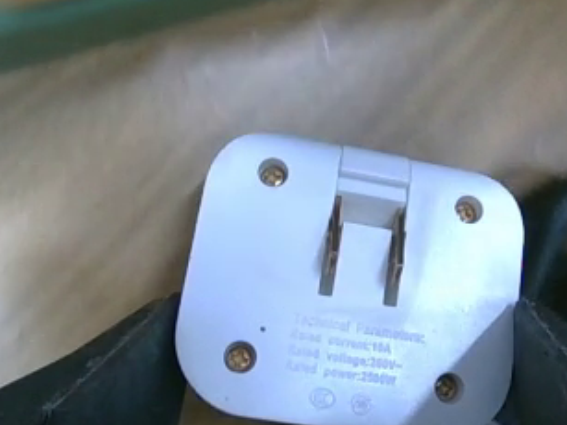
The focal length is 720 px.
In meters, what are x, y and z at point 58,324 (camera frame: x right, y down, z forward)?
(-0.048, 0.024, 0.162)

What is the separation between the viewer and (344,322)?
13.2 cm

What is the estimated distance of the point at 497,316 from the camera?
13.5cm

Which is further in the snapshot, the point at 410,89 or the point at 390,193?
the point at 410,89

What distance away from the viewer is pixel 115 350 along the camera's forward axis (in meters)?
0.114

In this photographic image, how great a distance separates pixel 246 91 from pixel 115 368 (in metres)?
0.081

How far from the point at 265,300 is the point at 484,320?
42 millimetres

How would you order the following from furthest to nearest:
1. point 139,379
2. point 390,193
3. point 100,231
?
point 100,231 > point 390,193 > point 139,379

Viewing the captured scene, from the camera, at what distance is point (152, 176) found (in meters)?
0.165

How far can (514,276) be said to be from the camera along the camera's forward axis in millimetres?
137

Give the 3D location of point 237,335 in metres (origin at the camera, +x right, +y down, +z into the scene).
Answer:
(-0.008, 0.022, 0.131)

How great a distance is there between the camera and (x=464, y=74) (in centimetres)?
17.8

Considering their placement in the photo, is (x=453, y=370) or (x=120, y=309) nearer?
(x=453, y=370)

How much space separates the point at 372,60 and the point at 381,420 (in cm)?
8.7

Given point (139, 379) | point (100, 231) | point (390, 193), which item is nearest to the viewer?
point (139, 379)

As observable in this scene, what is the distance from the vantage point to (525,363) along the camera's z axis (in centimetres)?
12.4

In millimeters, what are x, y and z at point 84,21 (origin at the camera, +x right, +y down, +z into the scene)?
(-37, -36, 142)

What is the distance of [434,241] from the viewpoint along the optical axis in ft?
0.452

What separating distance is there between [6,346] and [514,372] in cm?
10.5

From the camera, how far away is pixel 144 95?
0.165 m

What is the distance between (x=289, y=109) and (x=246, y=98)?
0.010 m

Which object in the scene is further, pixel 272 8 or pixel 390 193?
pixel 272 8
